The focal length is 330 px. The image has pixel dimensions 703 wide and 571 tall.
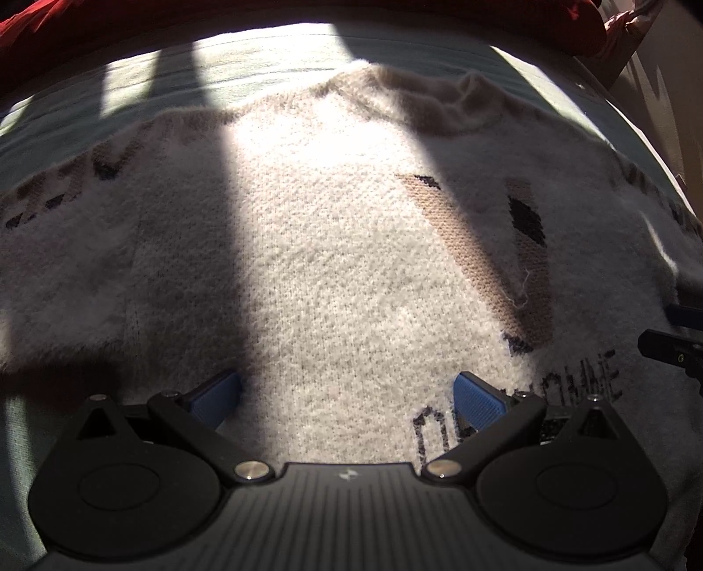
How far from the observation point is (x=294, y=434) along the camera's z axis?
0.129 meters

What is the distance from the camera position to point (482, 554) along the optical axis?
0.037m

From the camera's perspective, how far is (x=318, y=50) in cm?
28.9

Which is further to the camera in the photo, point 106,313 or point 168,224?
point 168,224

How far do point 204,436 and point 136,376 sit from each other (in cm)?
8.1

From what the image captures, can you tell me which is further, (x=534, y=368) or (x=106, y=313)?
(x=534, y=368)

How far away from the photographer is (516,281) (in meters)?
0.175

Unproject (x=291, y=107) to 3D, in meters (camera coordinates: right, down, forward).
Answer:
(-0.043, -0.144, 0.217)

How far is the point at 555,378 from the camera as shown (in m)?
0.155

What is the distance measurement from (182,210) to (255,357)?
0.315ft

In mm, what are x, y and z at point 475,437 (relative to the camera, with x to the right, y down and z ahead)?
(32, 35, 72)

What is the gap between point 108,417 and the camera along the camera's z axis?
7.1 cm

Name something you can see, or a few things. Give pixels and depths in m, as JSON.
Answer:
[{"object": "pale green bed sheet", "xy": [263, 57], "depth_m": 0.275}, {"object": "fluffy white sweater", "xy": [317, 263], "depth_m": 0.164}]

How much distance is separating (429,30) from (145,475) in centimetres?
56.1

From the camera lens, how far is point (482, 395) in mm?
113

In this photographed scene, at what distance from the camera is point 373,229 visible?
0.175 metres

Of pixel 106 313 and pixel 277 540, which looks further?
pixel 106 313

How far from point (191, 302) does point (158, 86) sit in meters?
0.276
